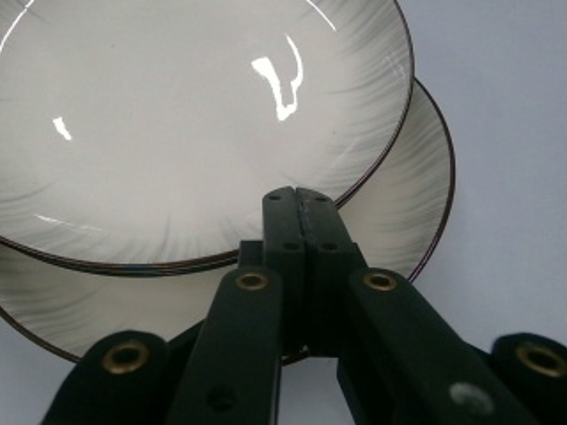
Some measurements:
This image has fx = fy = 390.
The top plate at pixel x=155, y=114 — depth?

about 176mm

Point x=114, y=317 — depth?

about 114mm

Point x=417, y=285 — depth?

about 144mm

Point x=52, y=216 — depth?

about 137mm

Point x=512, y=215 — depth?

about 163mm

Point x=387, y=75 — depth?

about 160mm

